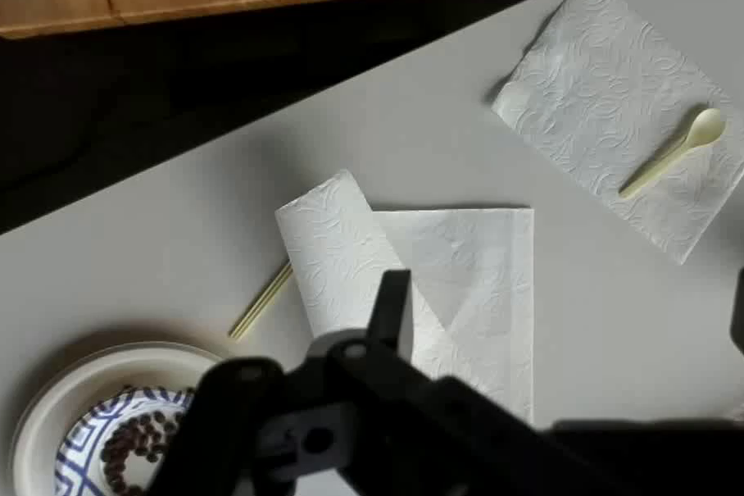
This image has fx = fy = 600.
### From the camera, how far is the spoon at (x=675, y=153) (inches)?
25.4in.

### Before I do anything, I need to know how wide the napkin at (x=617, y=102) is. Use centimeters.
18.1cm.

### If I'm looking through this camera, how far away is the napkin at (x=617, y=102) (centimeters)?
62.9cm.

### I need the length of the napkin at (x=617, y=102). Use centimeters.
27.7cm.

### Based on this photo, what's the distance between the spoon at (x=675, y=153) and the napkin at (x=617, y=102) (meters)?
0.086m.

